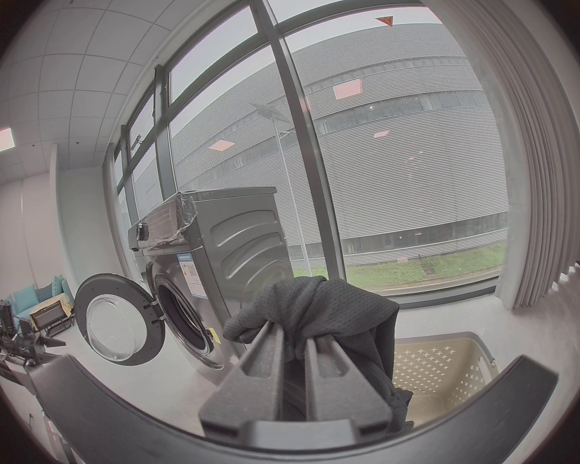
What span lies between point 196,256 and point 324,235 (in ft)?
2.14

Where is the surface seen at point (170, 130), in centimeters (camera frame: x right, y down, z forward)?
(-134.6, -112.1, 140.0)

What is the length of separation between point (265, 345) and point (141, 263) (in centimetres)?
77.5

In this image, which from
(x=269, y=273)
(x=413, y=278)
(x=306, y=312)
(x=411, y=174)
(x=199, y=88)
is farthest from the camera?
(x=199, y=88)

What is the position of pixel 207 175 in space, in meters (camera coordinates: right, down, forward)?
(-0.709, -0.482, 1.277)

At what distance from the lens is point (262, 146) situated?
1012 mm

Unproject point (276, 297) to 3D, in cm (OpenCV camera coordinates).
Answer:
(-0.7, 3.4, 8.1)

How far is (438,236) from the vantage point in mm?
723

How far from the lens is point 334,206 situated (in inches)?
36.52

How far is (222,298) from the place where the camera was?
353 mm

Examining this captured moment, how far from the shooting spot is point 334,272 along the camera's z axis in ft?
2.87

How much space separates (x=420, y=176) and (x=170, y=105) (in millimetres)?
2328

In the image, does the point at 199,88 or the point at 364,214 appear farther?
the point at 199,88

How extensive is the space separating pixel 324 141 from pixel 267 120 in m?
0.43

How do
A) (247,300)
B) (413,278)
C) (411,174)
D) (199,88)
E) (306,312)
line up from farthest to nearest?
(199,88)
(413,278)
(411,174)
(247,300)
(306,312)

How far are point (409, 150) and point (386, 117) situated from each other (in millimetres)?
209

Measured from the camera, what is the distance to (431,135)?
1.970ft

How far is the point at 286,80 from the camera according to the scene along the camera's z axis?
706 millimetres

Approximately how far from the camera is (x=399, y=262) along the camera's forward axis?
0.85m

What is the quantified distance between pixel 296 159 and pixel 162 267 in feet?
2.82

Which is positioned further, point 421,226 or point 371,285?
point 371,285

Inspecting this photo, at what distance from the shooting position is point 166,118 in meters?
1.33

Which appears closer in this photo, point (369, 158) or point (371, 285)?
point (369, 158)
